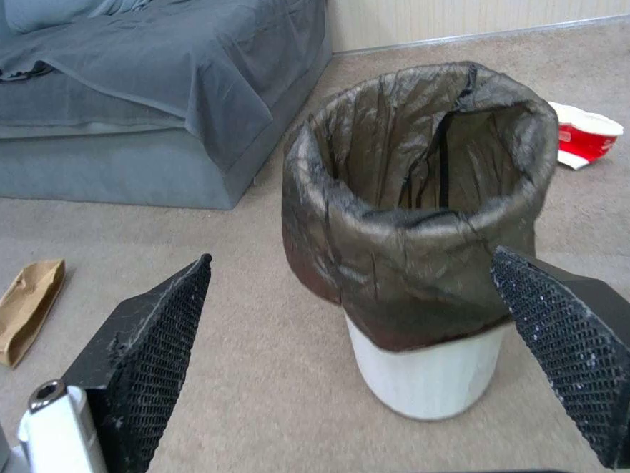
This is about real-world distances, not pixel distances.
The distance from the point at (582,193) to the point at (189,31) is 82.6 cm.
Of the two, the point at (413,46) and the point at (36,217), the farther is the point at (413,46).
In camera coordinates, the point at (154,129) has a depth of 82.1 cm.
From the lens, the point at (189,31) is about 74.1 cm away.
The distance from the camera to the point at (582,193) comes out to 63.5 cm.
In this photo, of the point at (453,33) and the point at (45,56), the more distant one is the point at (453,33).
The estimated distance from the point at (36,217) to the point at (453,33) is 146.7 cm.
